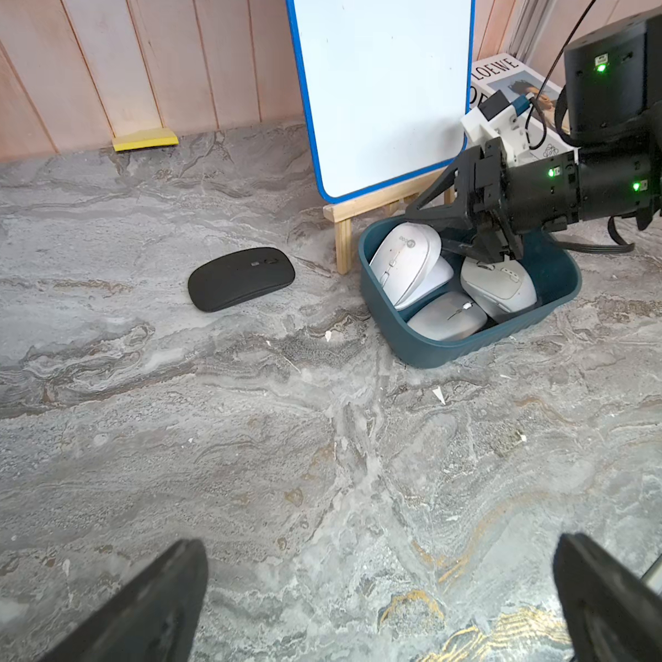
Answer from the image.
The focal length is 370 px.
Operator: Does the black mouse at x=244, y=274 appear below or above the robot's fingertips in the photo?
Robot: In the photo, the black mouse at x=244, y=274 is above the robot's fingertips.
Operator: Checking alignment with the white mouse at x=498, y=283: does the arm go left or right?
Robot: My answer: right.
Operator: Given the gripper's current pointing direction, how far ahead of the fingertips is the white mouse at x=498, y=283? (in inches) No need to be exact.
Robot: 12 inches more.
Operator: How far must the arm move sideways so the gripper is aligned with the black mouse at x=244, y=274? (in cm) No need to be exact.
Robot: 14 centimetres to the left to line up with the black mouse at x=244, y=274.
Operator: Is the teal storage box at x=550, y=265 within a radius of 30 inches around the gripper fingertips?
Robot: yes
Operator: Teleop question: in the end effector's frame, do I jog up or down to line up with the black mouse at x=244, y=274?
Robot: To aim directly at the black mouse at x=244, y=274, the end effector must shift, in its own frame, down.
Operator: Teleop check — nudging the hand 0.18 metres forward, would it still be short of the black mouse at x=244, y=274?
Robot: yes
